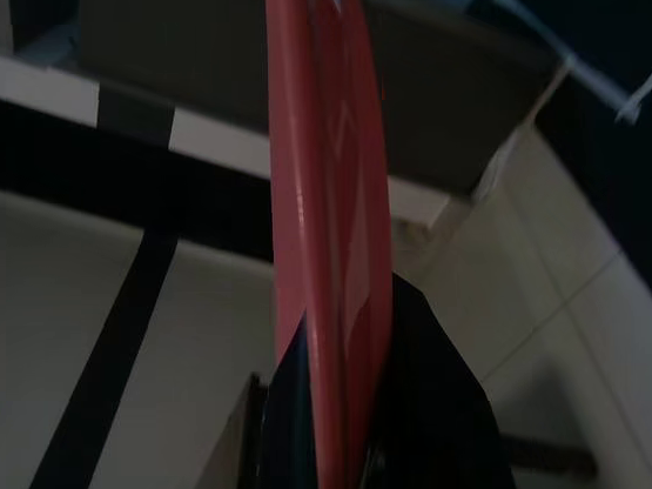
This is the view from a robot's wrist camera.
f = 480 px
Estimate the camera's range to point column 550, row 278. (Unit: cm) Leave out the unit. 110.0
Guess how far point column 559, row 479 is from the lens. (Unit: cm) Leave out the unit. 95.1
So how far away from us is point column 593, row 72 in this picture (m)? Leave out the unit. 1.123
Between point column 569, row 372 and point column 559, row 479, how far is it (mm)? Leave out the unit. 202
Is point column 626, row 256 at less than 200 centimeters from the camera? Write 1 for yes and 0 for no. 1
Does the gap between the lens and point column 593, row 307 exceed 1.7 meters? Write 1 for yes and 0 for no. 0
